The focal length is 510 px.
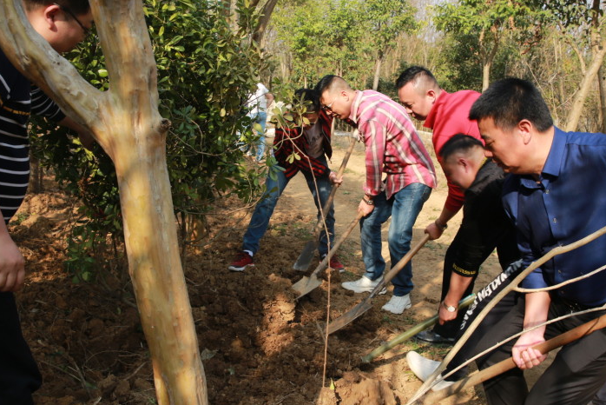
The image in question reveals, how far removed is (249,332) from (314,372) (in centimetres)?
59

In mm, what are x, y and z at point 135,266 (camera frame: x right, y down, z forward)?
(-497, 192, 1529)

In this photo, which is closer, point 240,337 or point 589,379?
point 589,379

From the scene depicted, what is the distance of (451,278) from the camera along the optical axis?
3.06 m

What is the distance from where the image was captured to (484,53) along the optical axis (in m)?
14.7

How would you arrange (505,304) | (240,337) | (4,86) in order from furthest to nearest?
(240,337) > (505,304) > (4,86)

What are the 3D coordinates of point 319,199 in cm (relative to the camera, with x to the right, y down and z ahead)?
(16, -3, 491)

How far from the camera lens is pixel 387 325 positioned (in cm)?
403

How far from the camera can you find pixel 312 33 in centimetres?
1811

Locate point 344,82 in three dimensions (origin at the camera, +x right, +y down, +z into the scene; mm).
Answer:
(367, -1046, 4471)

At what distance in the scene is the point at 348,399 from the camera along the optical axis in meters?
2.78

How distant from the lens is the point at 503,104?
209 centimetres

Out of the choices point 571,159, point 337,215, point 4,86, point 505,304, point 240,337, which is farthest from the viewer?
point 337,215

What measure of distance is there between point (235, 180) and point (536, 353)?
2028 mm

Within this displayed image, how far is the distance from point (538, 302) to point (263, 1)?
66.3 feet

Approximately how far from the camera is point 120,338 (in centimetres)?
326

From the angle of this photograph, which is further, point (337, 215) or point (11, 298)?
point (337, 215)

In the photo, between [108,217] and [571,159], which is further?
[108,217]

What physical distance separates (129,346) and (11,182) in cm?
167

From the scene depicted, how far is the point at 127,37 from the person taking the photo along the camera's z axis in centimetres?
141

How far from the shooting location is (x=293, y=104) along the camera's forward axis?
10.9 feet

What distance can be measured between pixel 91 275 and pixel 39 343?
1.62 ft

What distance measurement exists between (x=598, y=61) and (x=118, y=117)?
33.0ft
